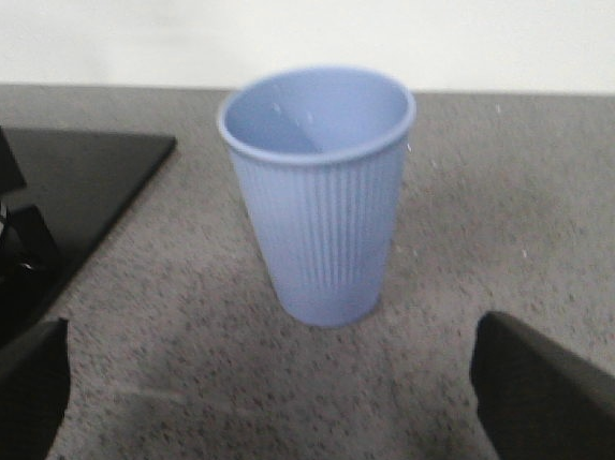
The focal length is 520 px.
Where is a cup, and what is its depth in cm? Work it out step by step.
Pixel: (316, 136)
Endpoints: (300, 69), (378, 294)
Size in the image = √((378 − 300)² + (294 − 69)²) = 238 px
True size ≈ 11.4 cm
Distance = focal length × true size ÷ size in the image = 520 × 11.4 ÷ 238 = 24.9 cm
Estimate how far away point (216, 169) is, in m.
0.393
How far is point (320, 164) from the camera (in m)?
0.185
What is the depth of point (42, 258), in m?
0.318
